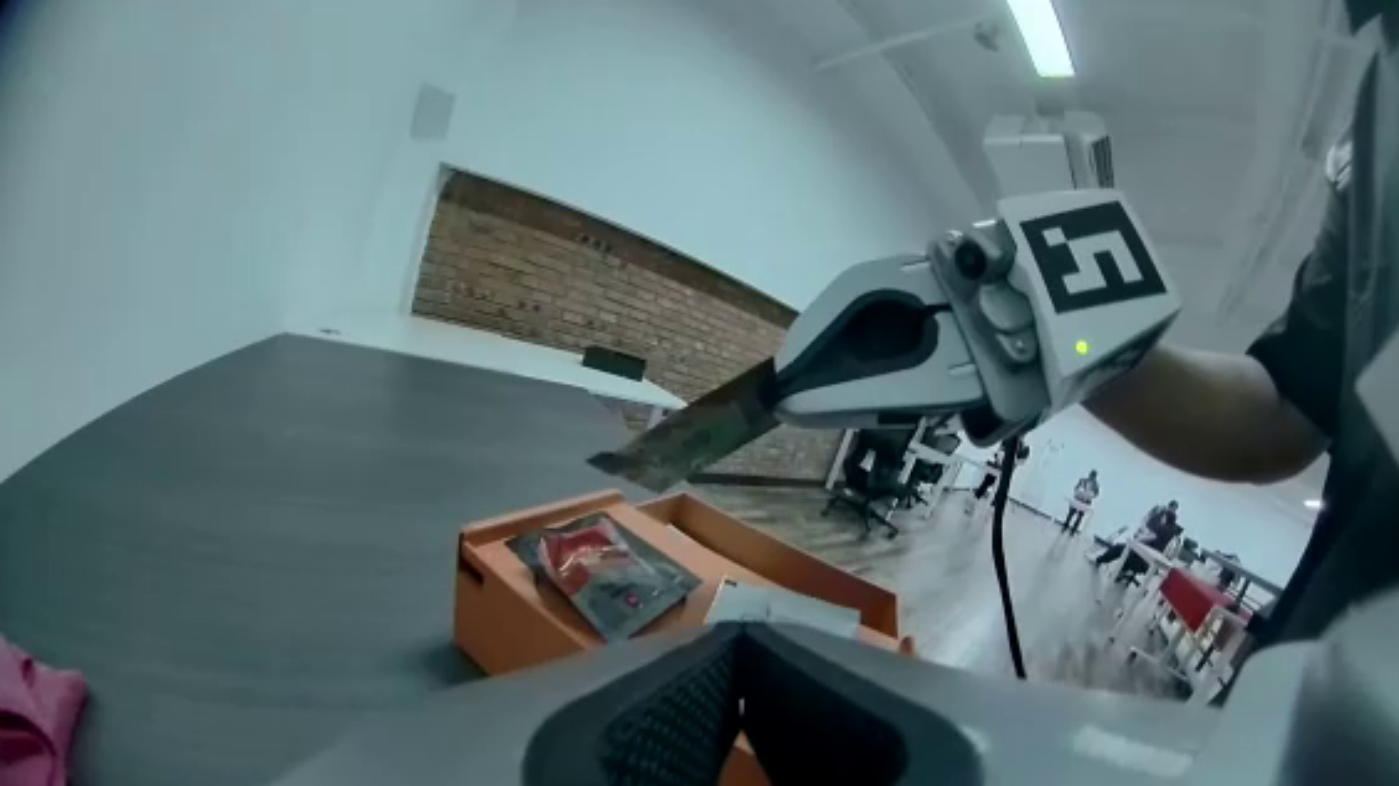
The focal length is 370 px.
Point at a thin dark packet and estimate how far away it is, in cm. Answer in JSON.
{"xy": [685, 442], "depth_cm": 18.4}
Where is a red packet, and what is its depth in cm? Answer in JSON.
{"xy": [586, 566], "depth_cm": 18.1}
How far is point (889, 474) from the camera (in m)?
2.681
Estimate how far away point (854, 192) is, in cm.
231.3
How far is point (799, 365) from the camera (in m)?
0.172
